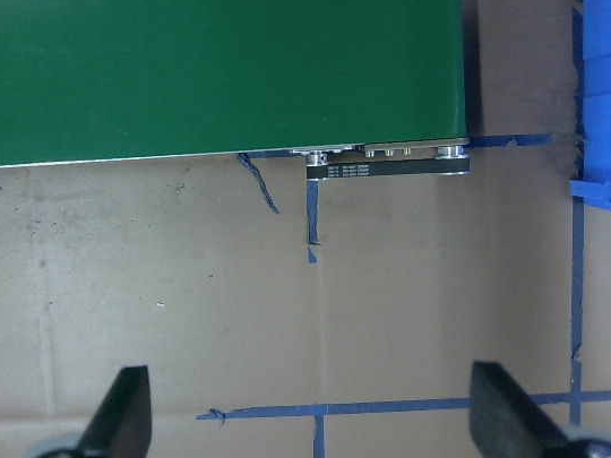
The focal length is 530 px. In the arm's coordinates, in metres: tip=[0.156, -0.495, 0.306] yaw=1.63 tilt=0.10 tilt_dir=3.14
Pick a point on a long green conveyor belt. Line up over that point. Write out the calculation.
Long green conveyor belt: at (323, 42)
Going straight down, the gripper lands at: (281, 245)
Offset right in the image ≈ 0.033 m
Offset up in the image ≈ 0.160 m
Image right, in the arm's axes = (cos(yaw), sin(yaw)) = (cos(1.63), sin(1.63)) = (-0.059, 0.998)
Image up, in the arm's axes = (-sin(yaw), cos(yaw)) = (-0.998, -0.059)
Move = offset right × image right + offset up × image up = 0.033 × (-0.059, 0.998) + 0.160 × (-0.998, -0.059) = (-0.162, 0.023) m
Goal = tip + move = (0.156, -0.495) + (-0.162, 0.023) = (-0.006, -0.472) m
Distance to move = √((-0.162)² + 0.023²) = 0.164 m
Already lined up (within 0.02 m)? 0.164 ≥ 0.02, so no
